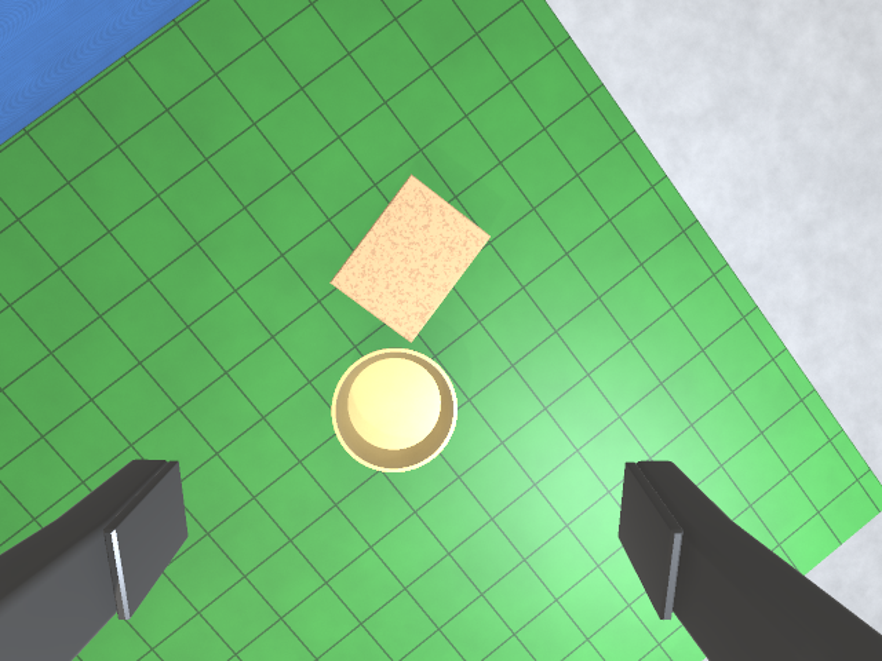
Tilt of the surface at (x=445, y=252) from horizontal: 0 deg
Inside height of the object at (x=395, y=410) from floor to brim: 2 centimetres
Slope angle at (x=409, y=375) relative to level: 0 deg
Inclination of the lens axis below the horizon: 84 deg
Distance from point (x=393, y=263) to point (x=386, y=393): 9 centimetres
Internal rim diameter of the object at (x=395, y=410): 7 centimetres
